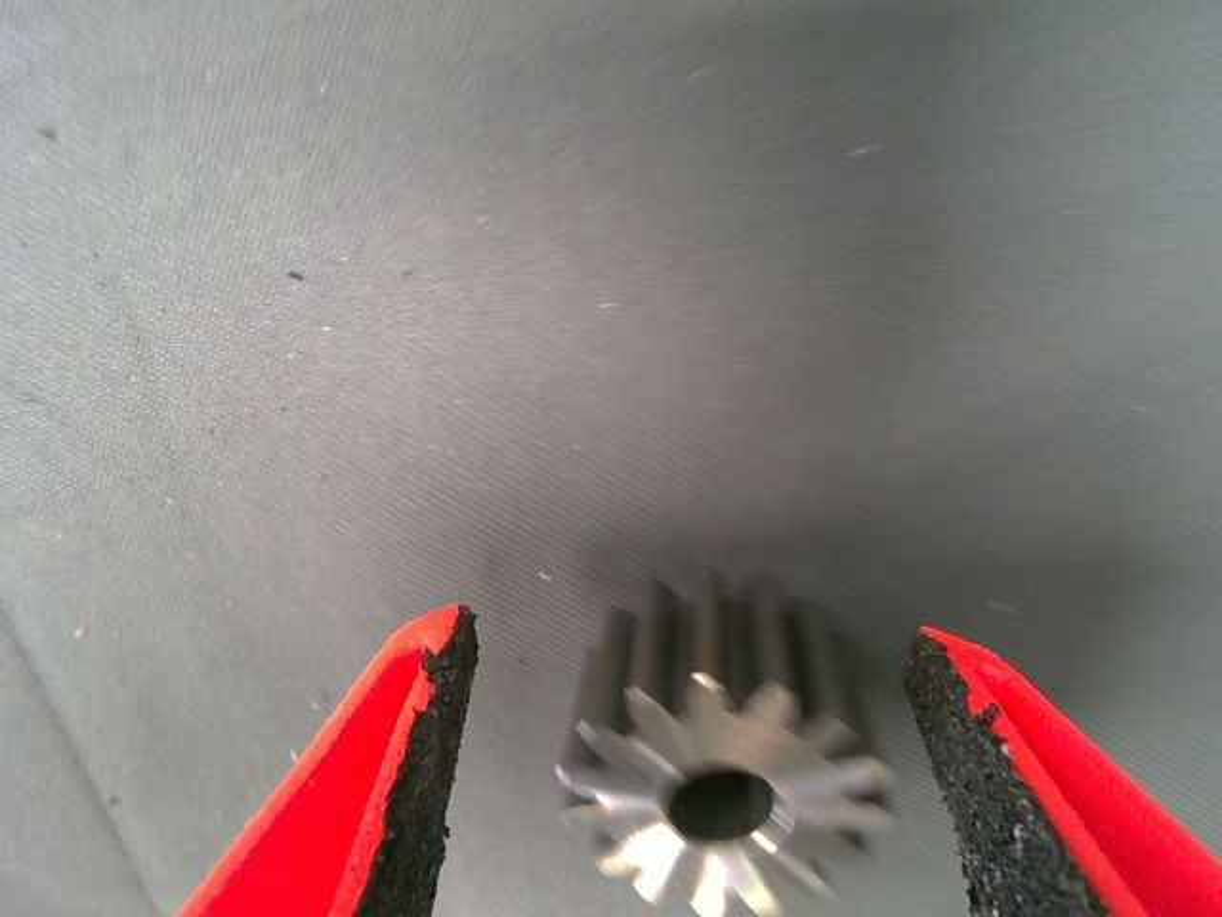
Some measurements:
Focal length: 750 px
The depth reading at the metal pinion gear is 0.09 m.
